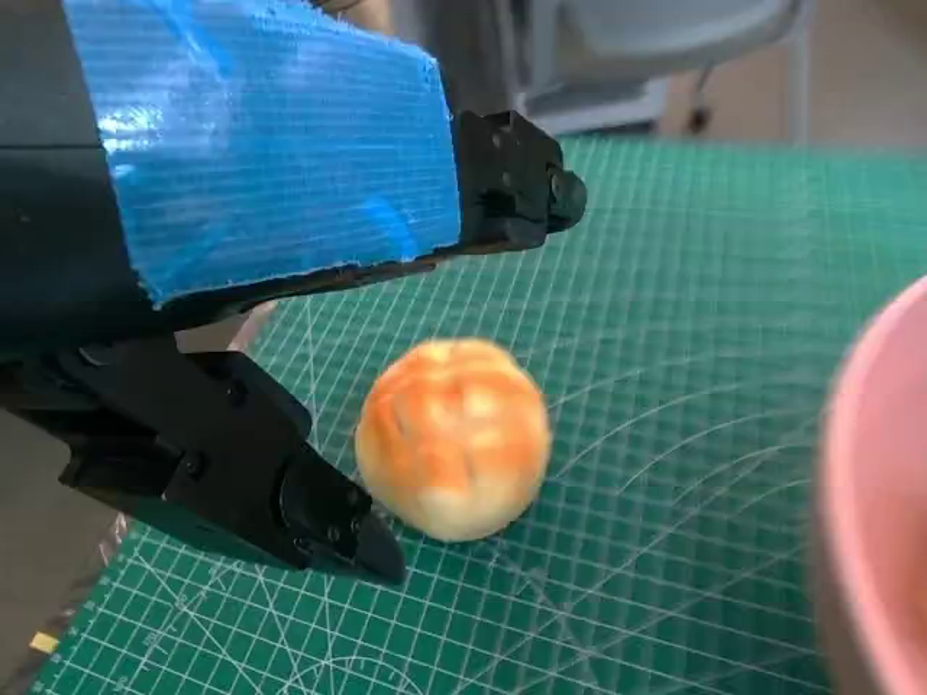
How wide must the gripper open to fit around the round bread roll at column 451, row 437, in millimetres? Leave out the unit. 76
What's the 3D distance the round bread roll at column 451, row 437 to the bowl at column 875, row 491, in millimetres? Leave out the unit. 122
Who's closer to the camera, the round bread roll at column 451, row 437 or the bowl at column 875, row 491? bowl
